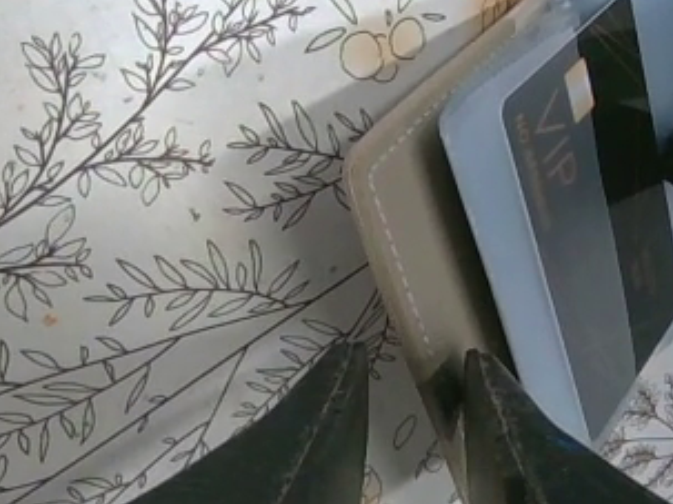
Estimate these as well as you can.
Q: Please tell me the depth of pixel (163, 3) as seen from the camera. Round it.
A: Approximately 6 in.
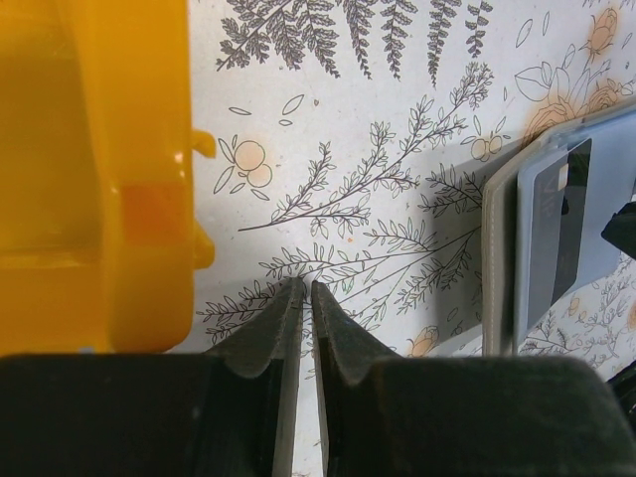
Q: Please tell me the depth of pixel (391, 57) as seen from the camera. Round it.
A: Approximately 5 in.
